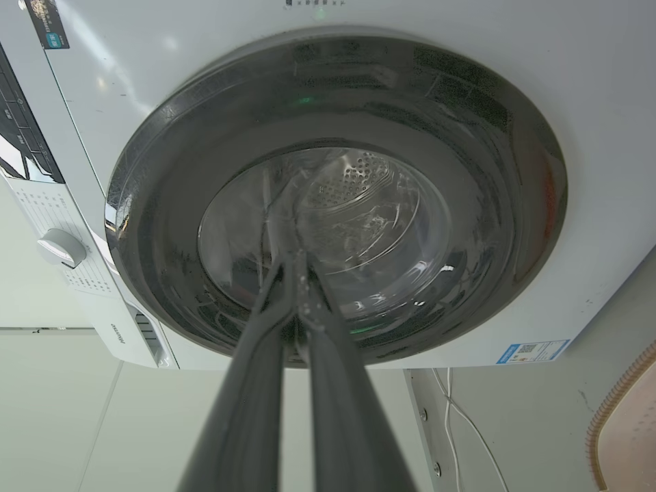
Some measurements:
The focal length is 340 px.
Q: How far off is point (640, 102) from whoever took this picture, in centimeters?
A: From the viewpoint of this photo, point (640, 102) is 34.6 centimeters away.
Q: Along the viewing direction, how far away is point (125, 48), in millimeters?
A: The estimated depth of point (125, 48) from the camera is 252 millimeters.
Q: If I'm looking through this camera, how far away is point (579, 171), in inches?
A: Seen from the camera, point (579, 171) lies at a depth of 15.3 inches.
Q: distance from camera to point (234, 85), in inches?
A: Measured from the camera, point (234, 85) is 9.7 inches away.
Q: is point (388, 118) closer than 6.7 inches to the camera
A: no
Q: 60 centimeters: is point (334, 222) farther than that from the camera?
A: no
